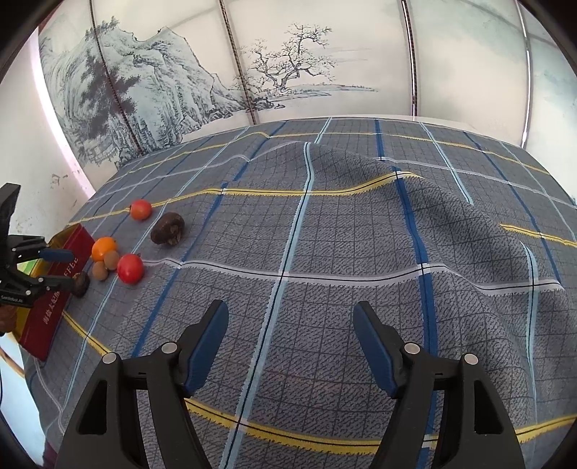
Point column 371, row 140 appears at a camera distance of 32 centimetres.
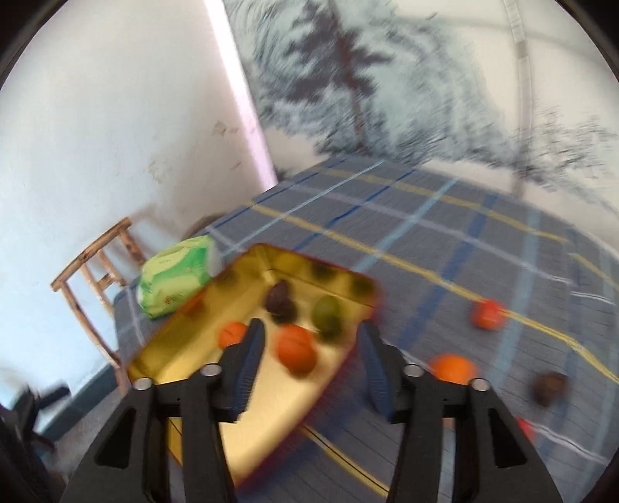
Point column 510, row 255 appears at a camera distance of 26 centimetres.
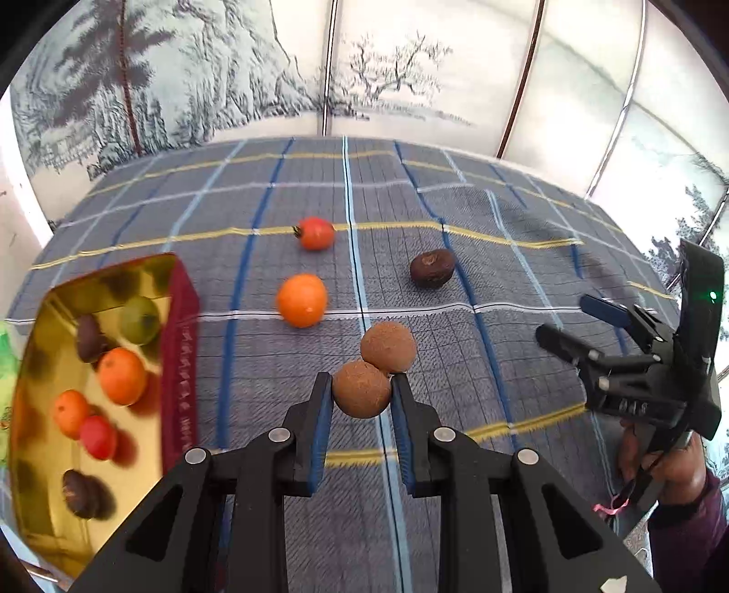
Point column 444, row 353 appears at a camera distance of 21 centimetres.
